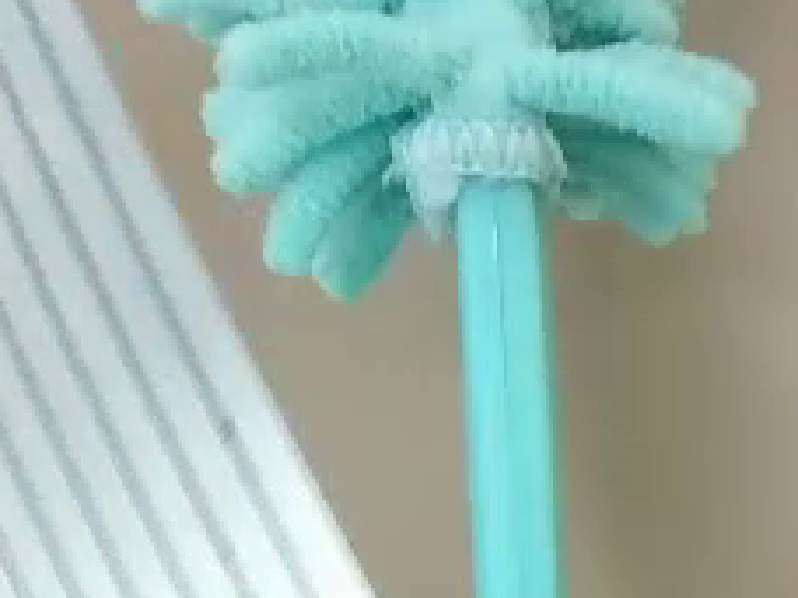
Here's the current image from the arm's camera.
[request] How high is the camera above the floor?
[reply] The camera is at 17.6 inches.
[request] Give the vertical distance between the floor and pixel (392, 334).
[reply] Its height is 0.0 inches.
